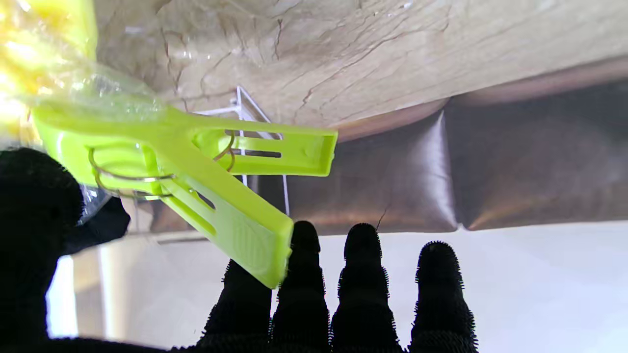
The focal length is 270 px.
i need the depth for the spot at pixel (522,232)
(Unit: centimeters) No need to be exact.
Around 37 centimetres
Can you tell how far the spot at pixel (267,105) is from the camera in centimeters? No need to be exact.
Around 41 centimetres
Is the spot at pixel (133,289) or the spot at pixel (559,153) the nearer one?
The spot at pixel (559,153)
what is distance of the spot at pixel (197,306) to the camera
(Unit: centimeters) No need to be exact.
Around 66 centimetres
From the viewpoint of this shot, is the spot at pixel (163,274) under 100 centimetres away? Return a boolean.
True
Checking: how far is the spot at pixel (133,289) from the spot at pixel (267,105) in centimeters? No need to be exact.
Around 76 centimetres
camera to the spot at pixel (505,294) distance pls
(Unit: centimeters) No need to be exact.
Around 36 centimetres
